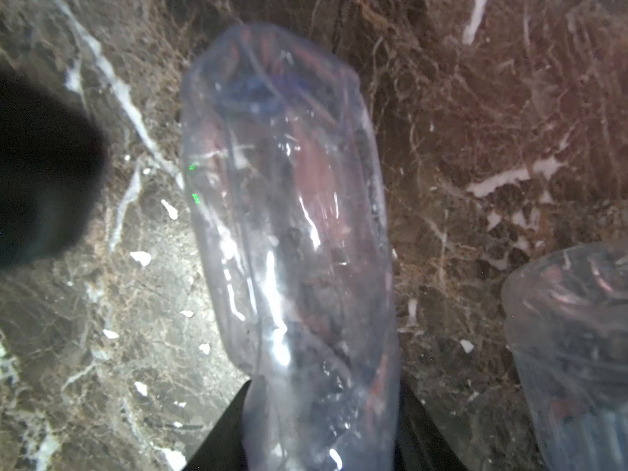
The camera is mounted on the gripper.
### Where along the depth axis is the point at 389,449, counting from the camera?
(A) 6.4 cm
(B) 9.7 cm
A

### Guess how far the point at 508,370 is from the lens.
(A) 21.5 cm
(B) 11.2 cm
B

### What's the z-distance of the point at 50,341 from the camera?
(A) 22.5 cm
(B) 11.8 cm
B

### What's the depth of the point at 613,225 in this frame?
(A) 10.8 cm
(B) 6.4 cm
A

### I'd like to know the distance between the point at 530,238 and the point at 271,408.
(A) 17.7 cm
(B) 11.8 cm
B

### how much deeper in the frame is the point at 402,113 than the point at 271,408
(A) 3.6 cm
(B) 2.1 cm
A

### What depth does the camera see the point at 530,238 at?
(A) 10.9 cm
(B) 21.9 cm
A

